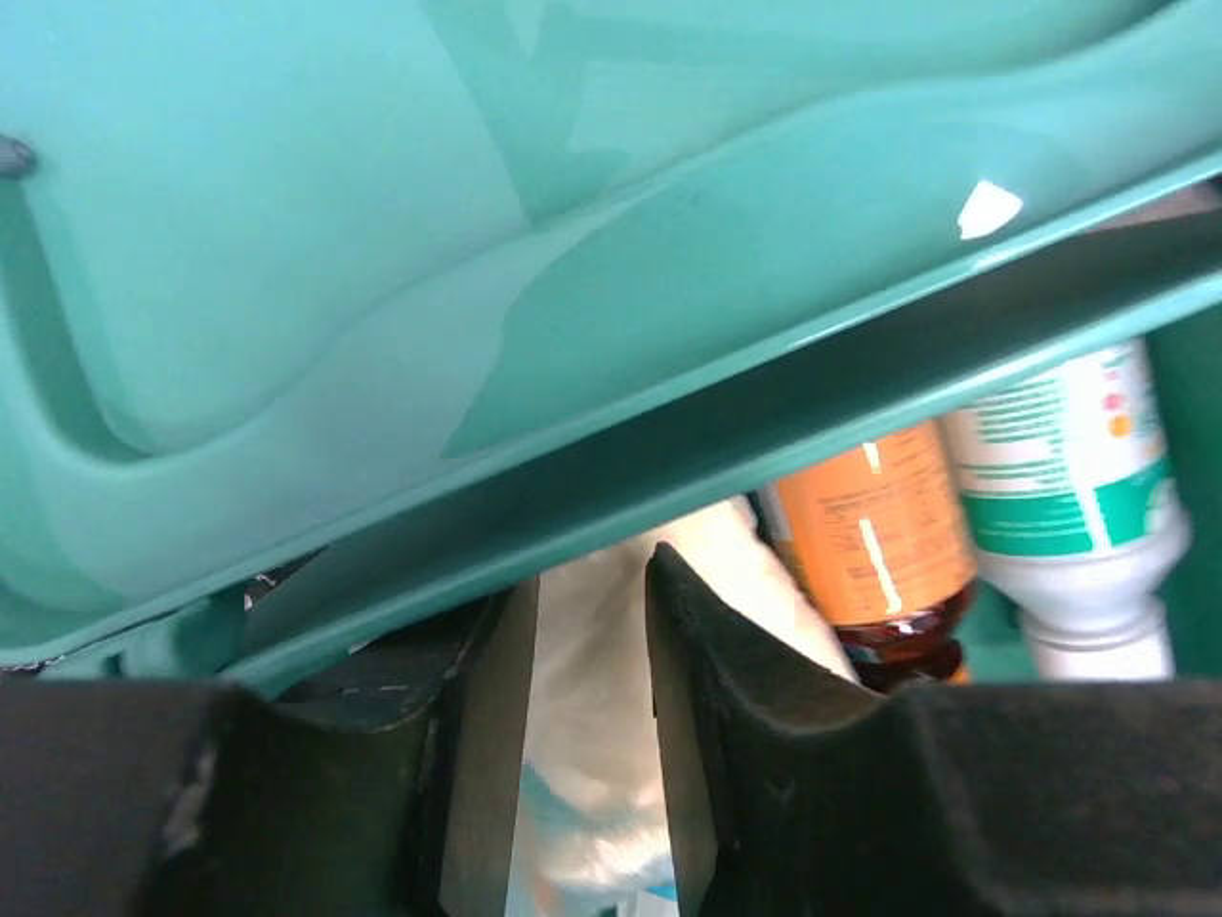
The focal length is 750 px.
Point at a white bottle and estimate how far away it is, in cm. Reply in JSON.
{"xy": [1062, 469], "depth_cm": 15.6}
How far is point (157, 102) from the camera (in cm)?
11.3
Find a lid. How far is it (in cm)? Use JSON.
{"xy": [340, 262], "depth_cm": 11.3}
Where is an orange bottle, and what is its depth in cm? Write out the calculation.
Location: (867, 530)
Edge pixels: (808, 593), (969, 543)
Size in pixels = sqrt((969 - 808)^2 + (593 - 543)^2) = 169 px
Real size ≈ 3.8 cm
Depth = focal length * real size / size in pixels = 750 * 3.8 / 169 = 16.9 cm
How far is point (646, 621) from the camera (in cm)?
15.3
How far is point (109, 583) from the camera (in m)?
0.107
